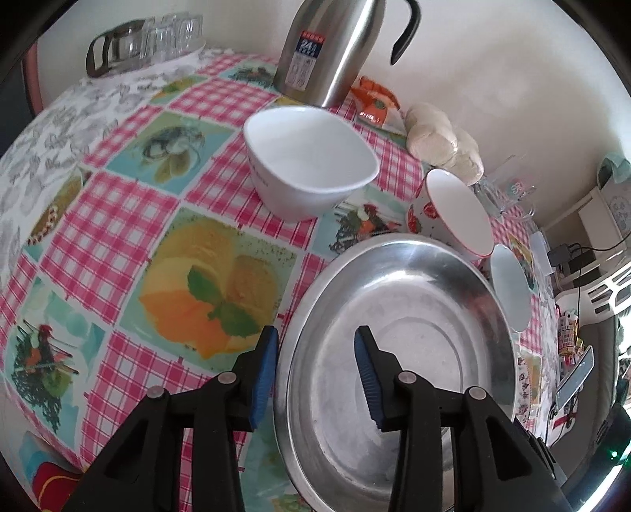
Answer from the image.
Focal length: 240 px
Prompt: For the log: distance between the white bowl near (312, 158) and the point at (455, 139)?
Response: Best guess: 240 millimeters.

Prompt: I need to know: is the wide steel dish near (394, 315) nearer the camera than the white bowl near (312, 158) is? Write 1 for yes and 0 for no.
Response: 1

Prompt: distance camera the point at (205, 255)
Response: Its depth is about 180 millimeters.

Prompt: Find the depth of the point at (303, 68).
Response: 255 millimeters.

Prompt: The point at (485, 310) or the point at (158, 352), farther from camera?
Response: It would be the point at (485, 310).

